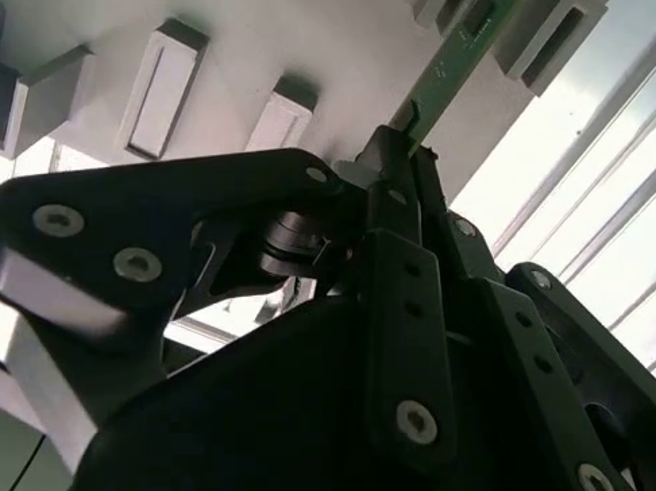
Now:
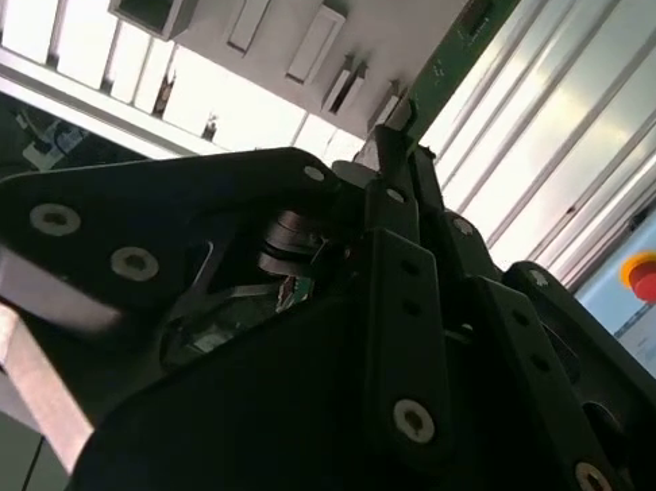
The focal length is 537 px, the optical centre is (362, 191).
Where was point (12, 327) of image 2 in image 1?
on the gripper
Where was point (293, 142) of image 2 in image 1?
hidden
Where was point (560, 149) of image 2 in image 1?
[642, 286]
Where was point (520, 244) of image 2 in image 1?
hidden
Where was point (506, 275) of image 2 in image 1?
on the gripper
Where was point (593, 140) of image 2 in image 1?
out of view
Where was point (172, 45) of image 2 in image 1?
[51, 145]
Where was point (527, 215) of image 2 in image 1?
hidden
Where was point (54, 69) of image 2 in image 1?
out of view
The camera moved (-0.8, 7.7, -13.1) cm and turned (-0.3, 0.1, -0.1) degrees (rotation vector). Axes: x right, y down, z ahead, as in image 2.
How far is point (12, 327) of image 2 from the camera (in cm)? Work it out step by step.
Match in image 1: it moves with the camera, so can't triangulate
Estimated depth: about 7.1 cm
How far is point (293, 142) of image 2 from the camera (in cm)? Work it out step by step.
Match in image 1: hidden, so can't triangulate
Estimated depth: about 40.3 cm
